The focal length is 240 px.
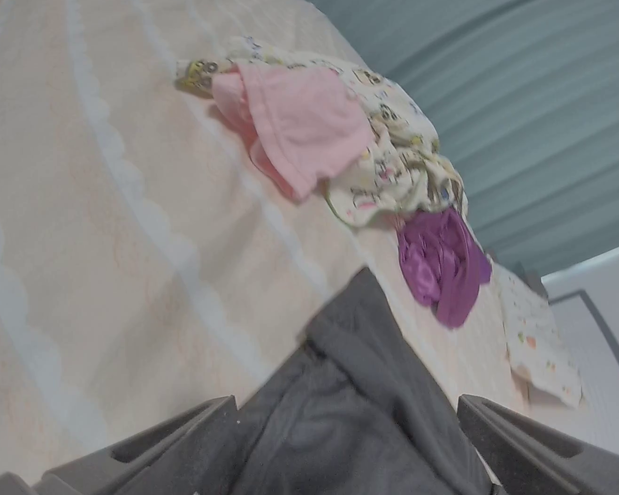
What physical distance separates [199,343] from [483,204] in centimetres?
161.8

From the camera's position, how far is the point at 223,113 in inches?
7.24

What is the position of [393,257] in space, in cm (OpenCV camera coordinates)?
(10.2, 1.1, 28.7)

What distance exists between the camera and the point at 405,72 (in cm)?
121.0

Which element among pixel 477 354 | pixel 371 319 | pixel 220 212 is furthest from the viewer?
pixel 477 354

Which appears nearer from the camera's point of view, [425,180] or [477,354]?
[425,180]

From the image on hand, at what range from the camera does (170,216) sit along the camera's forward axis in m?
0.130

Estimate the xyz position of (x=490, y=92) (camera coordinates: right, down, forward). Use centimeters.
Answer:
(94.9, -90.7, 101.7)

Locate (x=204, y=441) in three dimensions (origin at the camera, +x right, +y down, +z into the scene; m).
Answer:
(-0.038, 0.064, 0.065)

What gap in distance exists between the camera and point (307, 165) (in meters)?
0.198

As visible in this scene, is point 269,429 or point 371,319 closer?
point 269,429

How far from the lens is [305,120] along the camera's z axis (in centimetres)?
18.9

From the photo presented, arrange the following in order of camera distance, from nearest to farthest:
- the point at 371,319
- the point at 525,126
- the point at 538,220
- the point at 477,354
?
the point at 371,319 → the point at 477,354 → the point at 525,126 → the point at 538,220

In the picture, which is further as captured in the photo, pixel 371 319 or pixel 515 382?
pixel 515 382

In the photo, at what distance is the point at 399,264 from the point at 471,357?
24.9 cm

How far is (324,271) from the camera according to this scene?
193 millimetres

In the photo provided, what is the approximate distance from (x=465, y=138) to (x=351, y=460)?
1.572 meters

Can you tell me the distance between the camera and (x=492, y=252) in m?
1.284

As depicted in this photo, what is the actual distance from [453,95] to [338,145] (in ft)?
4.685

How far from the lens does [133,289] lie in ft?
0.333

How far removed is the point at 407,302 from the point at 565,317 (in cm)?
124.0

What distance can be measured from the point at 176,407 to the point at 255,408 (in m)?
0.038

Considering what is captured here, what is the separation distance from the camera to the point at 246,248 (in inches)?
6.09
